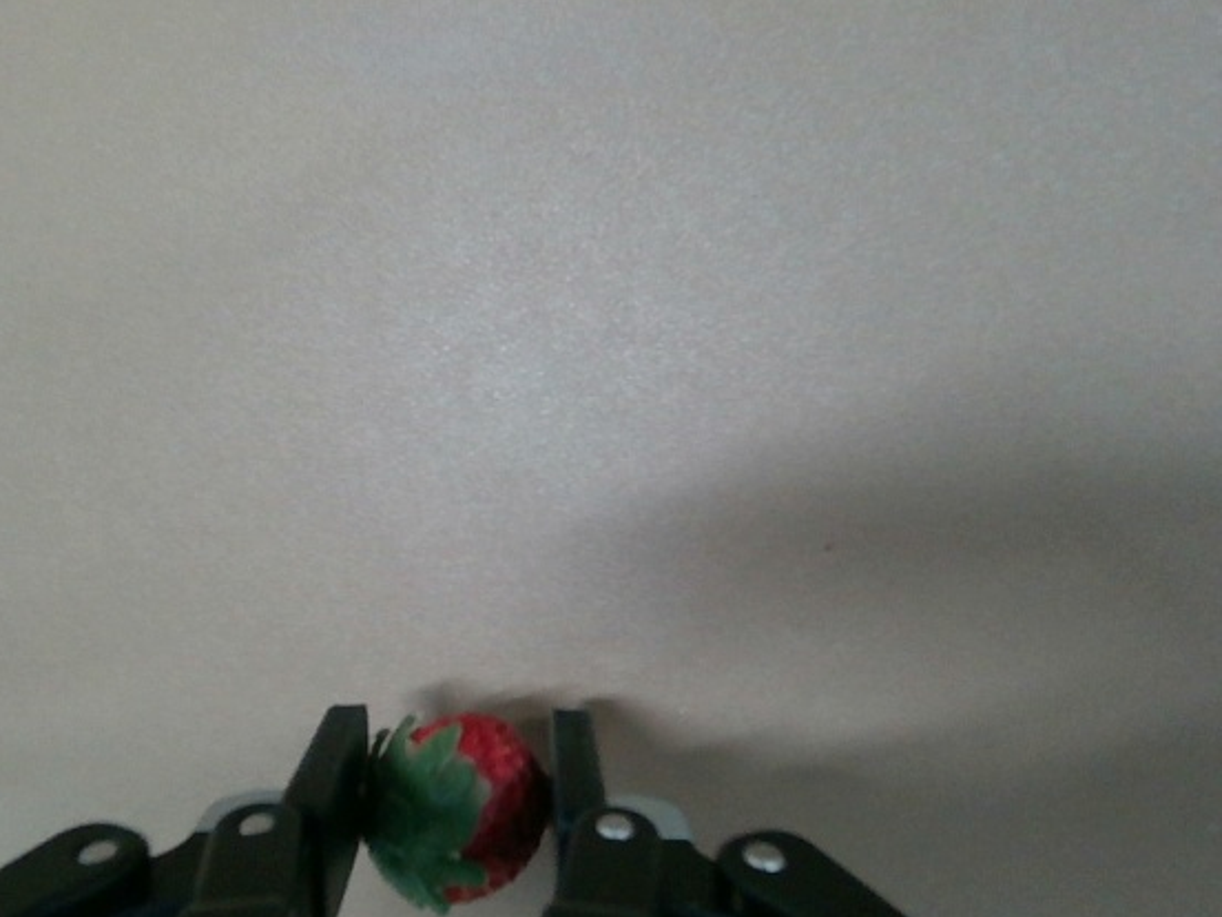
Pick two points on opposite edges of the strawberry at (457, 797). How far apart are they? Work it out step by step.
True size ~ 3.0 cm
Opposite edges: (457, 714), (457, 904)
Apparent size = 904 - 714 = 190 px
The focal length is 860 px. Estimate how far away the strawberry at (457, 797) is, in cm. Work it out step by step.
Distance from the camera = focal length * true size / apparent size = 860 * 3.0 / 190 = 13.6 cm
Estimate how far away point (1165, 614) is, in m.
0.137
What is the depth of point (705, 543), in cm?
15.8
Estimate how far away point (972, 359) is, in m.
0.144
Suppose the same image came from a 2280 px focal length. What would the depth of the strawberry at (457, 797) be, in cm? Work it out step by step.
Distance from the camera = focal length * true size / apparent size = 2280 * 3.0 / 190 = 36.0 cm
